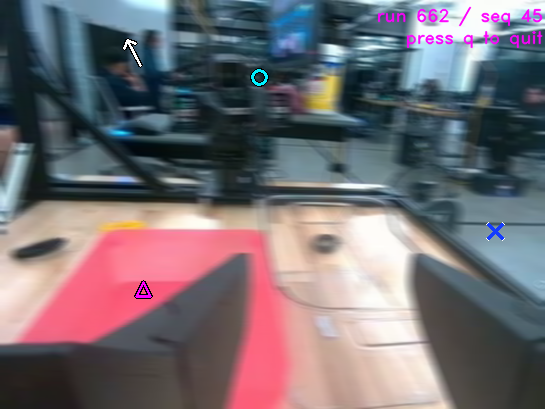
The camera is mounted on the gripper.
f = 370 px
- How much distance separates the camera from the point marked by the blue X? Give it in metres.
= 2.94
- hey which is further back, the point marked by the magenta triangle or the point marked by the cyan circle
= point marked by the cyan circle
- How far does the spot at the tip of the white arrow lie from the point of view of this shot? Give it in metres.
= 4.79
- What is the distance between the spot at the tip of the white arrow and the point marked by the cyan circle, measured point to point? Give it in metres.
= 4.83
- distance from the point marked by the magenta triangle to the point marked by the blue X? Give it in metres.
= 3.22
